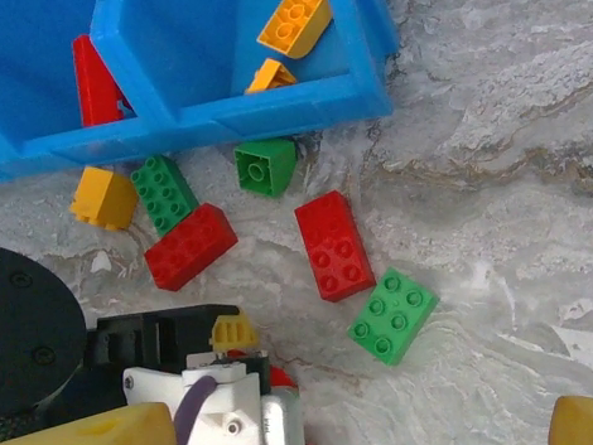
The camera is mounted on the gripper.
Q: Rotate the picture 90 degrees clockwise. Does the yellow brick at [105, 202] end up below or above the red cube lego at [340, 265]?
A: above
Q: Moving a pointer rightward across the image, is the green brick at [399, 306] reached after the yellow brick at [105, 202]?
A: yes
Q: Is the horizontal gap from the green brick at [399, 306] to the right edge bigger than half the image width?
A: no
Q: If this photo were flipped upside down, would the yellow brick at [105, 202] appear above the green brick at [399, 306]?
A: no
